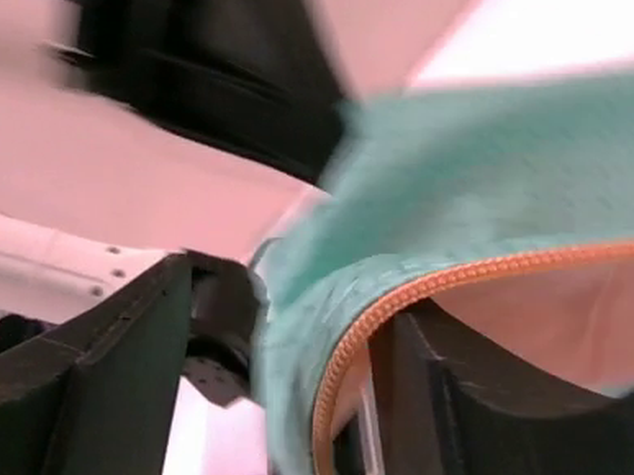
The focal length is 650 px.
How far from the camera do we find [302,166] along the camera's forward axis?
0.665 ft

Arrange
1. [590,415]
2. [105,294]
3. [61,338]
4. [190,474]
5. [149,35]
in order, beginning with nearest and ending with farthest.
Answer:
[590,415], [61,338], [149,35], [105,294], [190,474]

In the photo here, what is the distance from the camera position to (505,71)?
0.515m

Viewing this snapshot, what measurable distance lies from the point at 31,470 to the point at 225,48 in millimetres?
158

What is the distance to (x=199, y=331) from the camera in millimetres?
427

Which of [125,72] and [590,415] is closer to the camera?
[590,415]

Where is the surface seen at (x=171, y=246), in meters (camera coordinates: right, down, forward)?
(-0.181, 0.010, 0.796)

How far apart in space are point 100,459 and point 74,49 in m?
0.157

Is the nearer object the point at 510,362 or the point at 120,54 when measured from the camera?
the point at 510,362

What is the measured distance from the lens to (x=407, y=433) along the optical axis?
0.089 metres

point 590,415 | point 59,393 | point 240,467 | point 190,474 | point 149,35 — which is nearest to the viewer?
point 590,415

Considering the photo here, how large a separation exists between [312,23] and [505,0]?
43.3cm

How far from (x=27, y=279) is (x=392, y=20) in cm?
43.0

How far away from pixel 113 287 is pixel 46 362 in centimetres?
35.8

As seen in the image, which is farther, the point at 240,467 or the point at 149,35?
the point at 240,467

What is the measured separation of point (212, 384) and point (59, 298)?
0.386ft

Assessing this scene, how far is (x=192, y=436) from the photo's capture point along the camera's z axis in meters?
0.699

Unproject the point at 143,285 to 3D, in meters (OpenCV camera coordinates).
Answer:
(-0.032, 0.009, 0.120)

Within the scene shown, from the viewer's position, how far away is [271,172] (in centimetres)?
73.7

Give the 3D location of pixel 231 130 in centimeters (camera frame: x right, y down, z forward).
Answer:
(-2.8, -3.5, 20.5)

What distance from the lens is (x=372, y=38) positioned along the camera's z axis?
655 millimetres

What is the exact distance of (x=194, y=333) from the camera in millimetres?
425

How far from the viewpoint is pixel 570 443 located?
0.142 feet
